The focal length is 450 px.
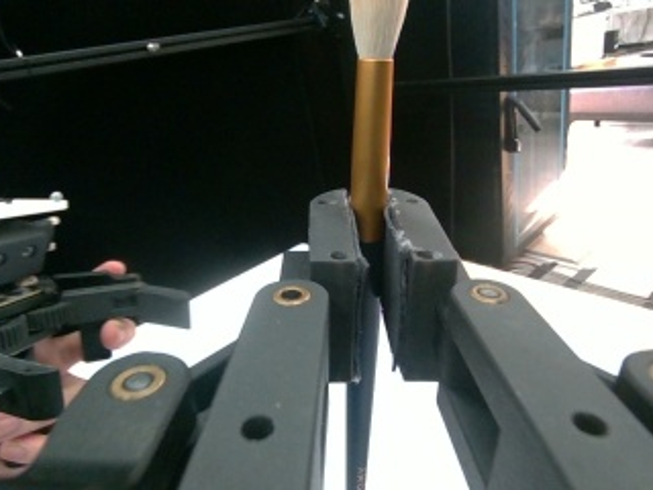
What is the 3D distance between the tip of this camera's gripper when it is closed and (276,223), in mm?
1405

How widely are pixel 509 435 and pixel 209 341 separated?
49.2 cm

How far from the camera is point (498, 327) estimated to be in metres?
0.067

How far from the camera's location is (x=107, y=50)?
1.072 metres

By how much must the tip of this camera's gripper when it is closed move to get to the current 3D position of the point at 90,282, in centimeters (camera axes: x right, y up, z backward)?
(-16.8, -1.9, -18.5)

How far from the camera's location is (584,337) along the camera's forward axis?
0.416 m

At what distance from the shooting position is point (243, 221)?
1427mm

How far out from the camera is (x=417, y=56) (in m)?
1.351

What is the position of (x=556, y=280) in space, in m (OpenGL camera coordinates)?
(0.872, -0.136, -1.652)

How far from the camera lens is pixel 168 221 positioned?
1.279 m

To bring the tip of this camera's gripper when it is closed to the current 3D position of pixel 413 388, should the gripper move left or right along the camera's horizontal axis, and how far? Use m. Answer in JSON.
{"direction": "right", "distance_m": 0.065}

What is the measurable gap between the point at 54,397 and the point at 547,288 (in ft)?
1.625

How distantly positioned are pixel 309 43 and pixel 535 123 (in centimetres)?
77.9

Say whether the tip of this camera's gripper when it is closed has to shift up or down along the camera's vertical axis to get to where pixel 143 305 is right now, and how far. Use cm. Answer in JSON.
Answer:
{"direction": "down", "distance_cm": 3.3}

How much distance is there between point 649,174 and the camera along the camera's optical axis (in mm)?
2381

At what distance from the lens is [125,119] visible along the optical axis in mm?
1156

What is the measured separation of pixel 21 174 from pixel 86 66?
0.983ft

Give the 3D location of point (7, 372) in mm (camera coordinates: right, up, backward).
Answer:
(-136, -54, -192)

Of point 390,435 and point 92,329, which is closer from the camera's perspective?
point 92,329

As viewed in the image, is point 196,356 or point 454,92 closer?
point 196,356

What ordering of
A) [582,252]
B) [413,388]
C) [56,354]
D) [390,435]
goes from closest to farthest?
[56,354], [390,435], [413,388], [582,252]

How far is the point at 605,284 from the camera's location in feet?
5.140

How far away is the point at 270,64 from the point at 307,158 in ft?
1.052

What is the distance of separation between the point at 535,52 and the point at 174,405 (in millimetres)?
1782

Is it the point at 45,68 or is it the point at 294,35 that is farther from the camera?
the point at 294,35

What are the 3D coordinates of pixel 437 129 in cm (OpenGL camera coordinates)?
(36.2, 37.4, -142.8)

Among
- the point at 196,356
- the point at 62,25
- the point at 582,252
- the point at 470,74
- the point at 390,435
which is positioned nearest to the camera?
the point at 390,435
